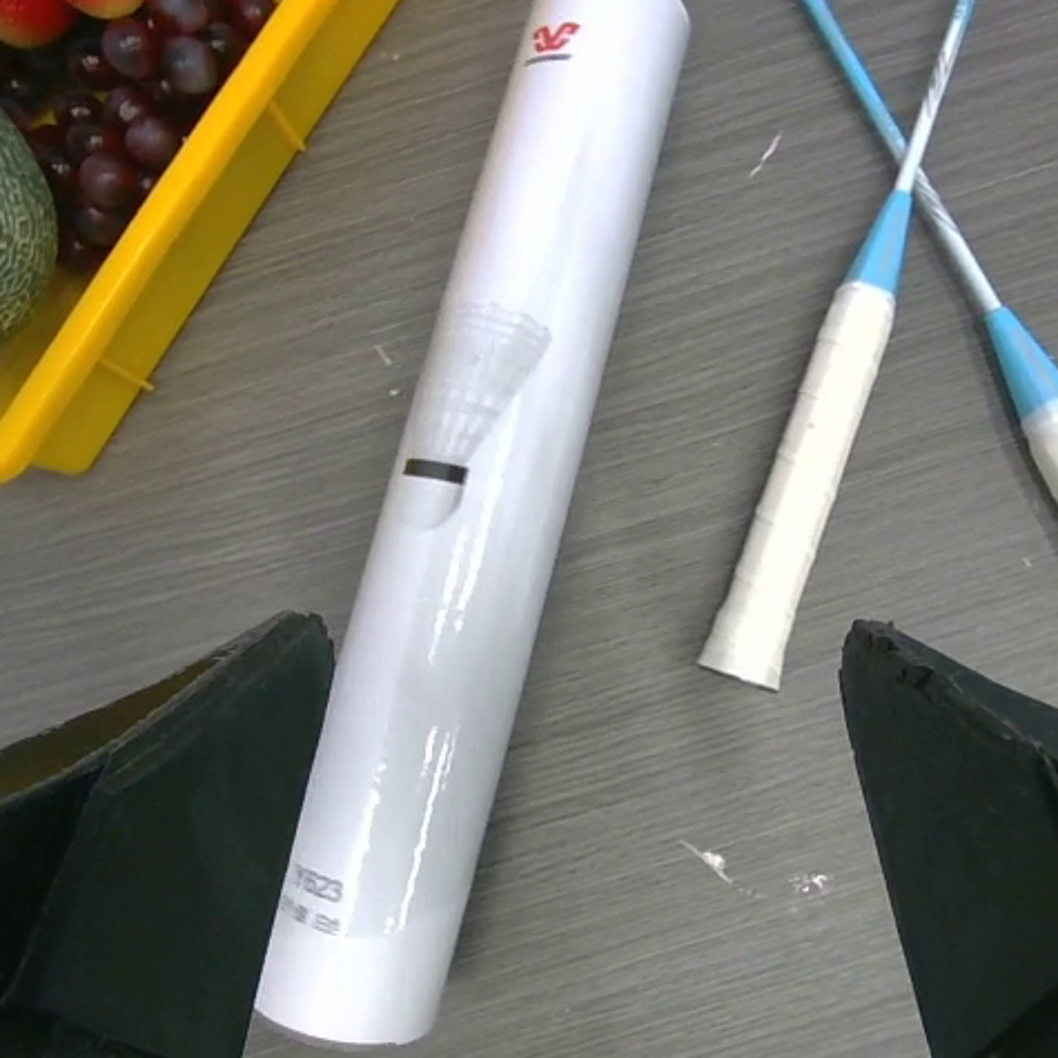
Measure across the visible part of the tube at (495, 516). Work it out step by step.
Physical size ≈ 6.0 cm
Endpoints: (388, 489), (559, 533)
Size in pixels = sqrt((559 - 388)^2 + (533 - 489)^2) = 177 px
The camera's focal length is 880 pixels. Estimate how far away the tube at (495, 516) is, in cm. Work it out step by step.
Depth = focal length * physical size / size in pixels = 880 * 6.0 / 177 = 29.8 cm
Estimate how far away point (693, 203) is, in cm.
37.5
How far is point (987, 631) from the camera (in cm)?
33.5
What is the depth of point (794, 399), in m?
0.356
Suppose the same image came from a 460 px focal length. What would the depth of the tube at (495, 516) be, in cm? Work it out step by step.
Depth = focal length * physical size / size in pixels = 460 * 6.0 / 177 = 15.6 cm
